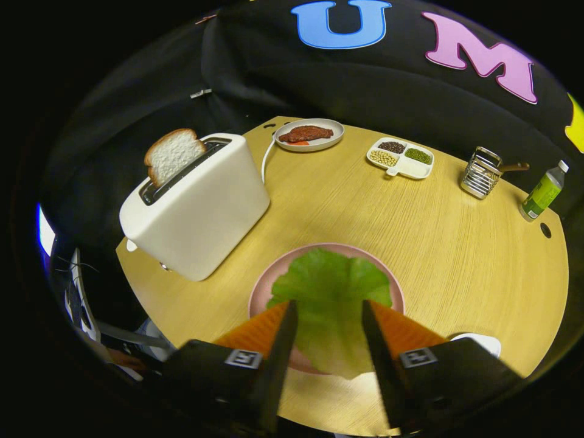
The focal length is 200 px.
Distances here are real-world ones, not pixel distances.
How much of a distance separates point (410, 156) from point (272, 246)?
393 millimetres

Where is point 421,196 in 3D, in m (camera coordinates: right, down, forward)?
(0.254, -0.056, 0.336)

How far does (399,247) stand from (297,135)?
0.43 m

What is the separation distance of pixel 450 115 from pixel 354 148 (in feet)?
1.03

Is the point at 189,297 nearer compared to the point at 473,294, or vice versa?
the point at 473,294

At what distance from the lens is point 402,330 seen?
8.3cm

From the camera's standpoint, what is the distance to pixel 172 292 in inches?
12.21

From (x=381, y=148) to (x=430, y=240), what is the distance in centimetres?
30.0

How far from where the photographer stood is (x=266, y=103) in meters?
0.72

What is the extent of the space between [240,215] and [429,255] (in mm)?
314

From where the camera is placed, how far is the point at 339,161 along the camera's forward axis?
1.477 ft

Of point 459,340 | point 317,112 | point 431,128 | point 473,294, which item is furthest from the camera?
point 317,112

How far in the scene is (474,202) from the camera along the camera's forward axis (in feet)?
0.95

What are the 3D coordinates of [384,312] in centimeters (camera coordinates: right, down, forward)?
(6.0, 7.4, 11.0)

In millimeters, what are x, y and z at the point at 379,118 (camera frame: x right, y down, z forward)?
(256, -370, 511)

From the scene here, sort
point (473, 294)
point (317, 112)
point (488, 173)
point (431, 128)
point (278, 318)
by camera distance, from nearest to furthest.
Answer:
point (278, 318)
point (473, 294)
point (488, 173)
point (431, 128)
point (317, 112)

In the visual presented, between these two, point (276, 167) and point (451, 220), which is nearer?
point (451, 220)

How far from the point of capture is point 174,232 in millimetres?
223

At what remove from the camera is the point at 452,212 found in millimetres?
294

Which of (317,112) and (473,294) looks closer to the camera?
(473,294)

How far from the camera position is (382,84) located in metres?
0.41

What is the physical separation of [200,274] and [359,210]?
0.30m

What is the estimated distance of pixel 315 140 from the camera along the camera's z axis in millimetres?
521
